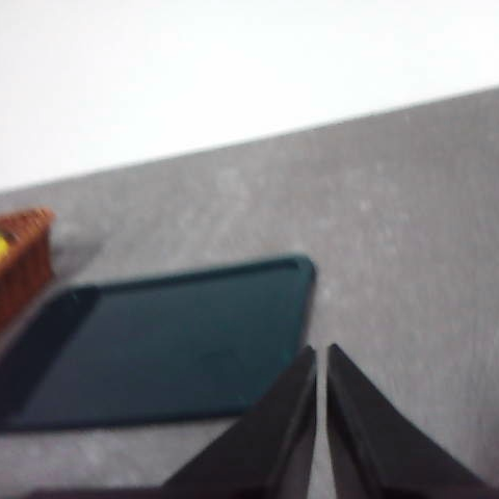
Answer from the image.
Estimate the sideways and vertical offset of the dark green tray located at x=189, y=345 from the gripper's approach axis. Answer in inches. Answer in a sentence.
To center the dark green tray located at x=189, y=345 on the tool axis, the gripper moves 3.9 inches to the left and 5.0 inches down.
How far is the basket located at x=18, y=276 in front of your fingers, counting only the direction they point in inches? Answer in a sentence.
In the gripper's forward direction, the gap from the tips to the basket located at x=18, y=276 measures 12.4 inches.
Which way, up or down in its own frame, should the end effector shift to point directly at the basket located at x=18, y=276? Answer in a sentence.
To aim directly at the basket located at x=18, y=276, the end effector must shift, in its own frame, down.
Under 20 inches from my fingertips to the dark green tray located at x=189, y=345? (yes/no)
yes
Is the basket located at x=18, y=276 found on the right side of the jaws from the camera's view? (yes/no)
no
